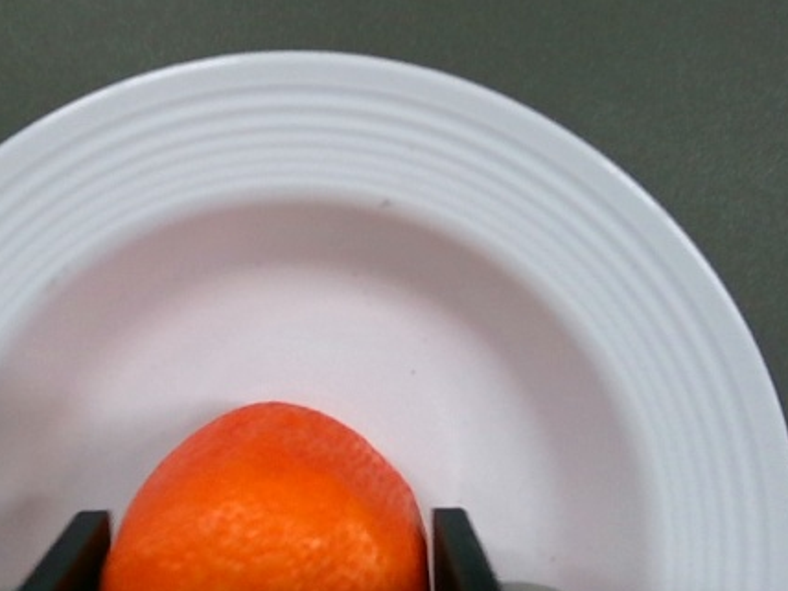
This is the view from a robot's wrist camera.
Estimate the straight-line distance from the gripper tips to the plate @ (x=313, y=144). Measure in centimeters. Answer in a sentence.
The Euclidean distance from the gripper fingertips to the plate @ (x=313, y=144) is 9.7 centimeters.
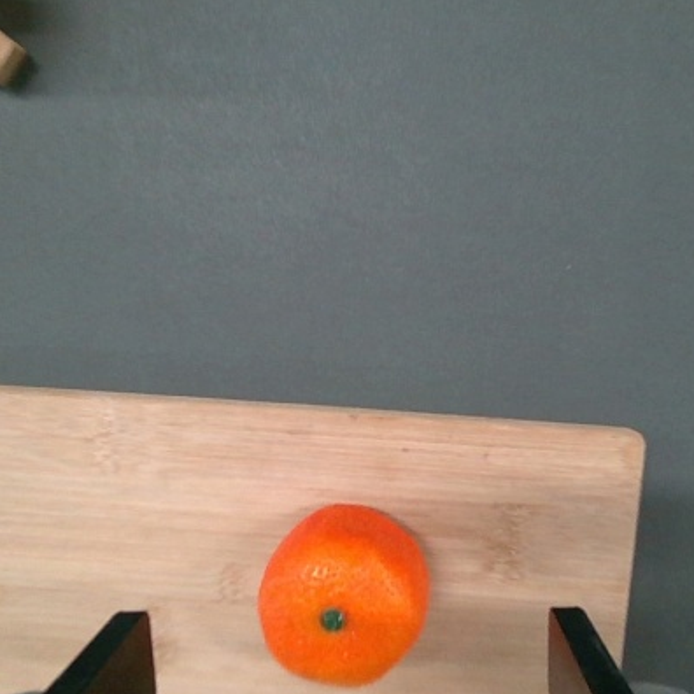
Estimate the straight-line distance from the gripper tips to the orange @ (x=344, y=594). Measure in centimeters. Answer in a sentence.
The Euclidean distance from the gripper fingertips to the orange @ (x=344, y=594) is 9.1 centimeters.
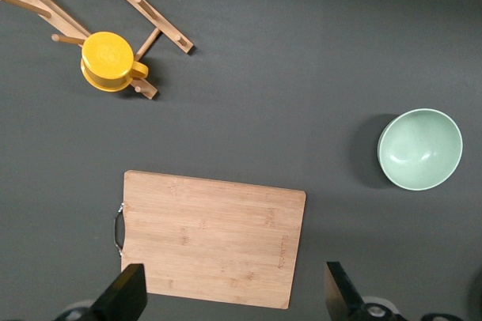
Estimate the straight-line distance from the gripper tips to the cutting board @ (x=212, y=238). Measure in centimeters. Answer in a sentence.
The Euclidean distance from the gripper fingertips to the cutting board @ (x=212, y=238) is 42.2 centimeters.
